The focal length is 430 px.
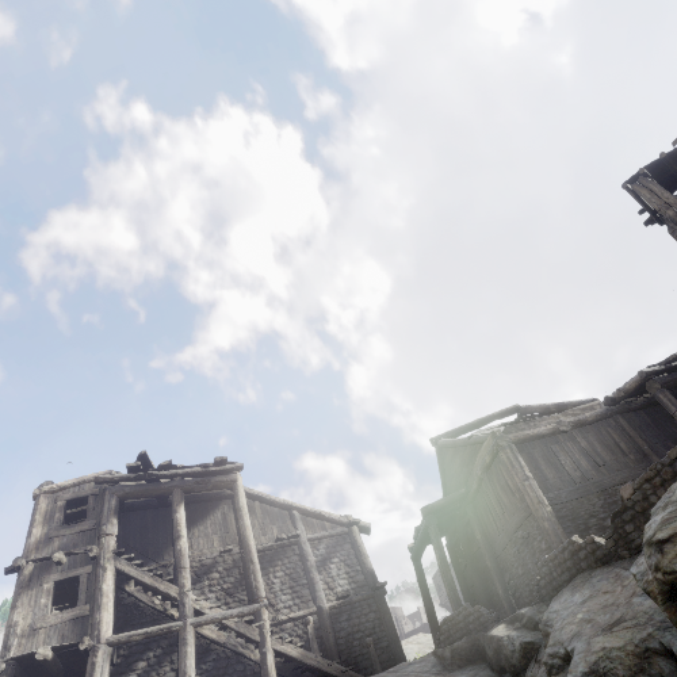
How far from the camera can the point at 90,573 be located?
1397 centimetres

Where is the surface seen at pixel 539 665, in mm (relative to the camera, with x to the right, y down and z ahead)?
(4245, 6934, 8379)

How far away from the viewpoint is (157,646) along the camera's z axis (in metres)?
14.4

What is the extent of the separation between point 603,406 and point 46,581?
2025 cm

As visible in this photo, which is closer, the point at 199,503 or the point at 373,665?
the point at 373,665

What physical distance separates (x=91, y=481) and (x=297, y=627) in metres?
9.43

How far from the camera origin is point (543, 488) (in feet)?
45.3

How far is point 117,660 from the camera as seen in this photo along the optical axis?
45.5 ft

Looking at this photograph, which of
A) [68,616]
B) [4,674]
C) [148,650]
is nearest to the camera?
[4,674]

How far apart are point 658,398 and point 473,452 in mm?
6922

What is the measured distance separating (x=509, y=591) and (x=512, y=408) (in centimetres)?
878

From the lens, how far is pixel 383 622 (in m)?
16.4

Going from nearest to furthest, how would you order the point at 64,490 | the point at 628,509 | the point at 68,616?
the point at 628,509, the point at 68,616, the point at 64,490

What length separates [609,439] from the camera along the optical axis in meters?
15.2

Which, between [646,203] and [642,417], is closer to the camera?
[646,203]

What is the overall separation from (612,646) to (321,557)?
13.9 metres

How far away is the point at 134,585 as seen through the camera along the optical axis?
1536cm

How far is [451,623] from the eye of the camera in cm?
1253

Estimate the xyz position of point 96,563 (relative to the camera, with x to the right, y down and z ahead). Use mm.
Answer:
(-7862, 7445, 14103)

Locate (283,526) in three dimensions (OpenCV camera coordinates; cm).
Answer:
(-239, 837, 1869)

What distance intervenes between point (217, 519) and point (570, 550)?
14131 mm

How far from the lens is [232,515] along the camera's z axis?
18515mm
